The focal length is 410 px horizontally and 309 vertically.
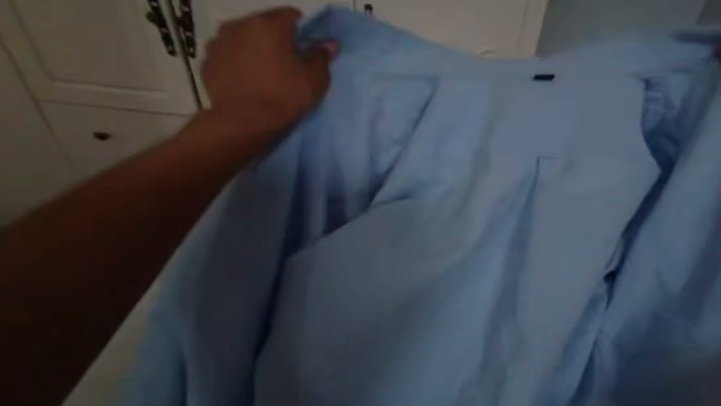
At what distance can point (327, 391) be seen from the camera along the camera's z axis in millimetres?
336

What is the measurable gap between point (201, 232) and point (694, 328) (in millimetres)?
395

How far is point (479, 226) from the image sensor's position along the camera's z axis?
309mm

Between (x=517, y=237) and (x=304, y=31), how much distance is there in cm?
26.6

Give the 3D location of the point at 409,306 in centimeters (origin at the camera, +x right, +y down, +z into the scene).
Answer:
(3.8, 10.5, 31.7)

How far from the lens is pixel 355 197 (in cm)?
37.9

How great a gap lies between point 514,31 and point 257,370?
43.51 inches

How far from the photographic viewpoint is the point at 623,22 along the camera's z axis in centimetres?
110.2

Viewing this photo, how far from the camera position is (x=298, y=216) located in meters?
0.350

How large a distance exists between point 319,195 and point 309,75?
117 mm

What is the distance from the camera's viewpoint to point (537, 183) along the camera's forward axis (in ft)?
0.988

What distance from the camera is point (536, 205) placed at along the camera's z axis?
11.82 inches

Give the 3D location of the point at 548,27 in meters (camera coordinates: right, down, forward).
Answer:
(0.485, -0.616, 1.000)

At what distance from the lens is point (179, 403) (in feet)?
1.192

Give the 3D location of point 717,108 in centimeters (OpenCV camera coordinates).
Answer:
(28.0, -10.3, 26.5)

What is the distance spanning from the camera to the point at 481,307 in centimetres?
31.2

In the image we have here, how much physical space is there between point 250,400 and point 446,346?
156 mm
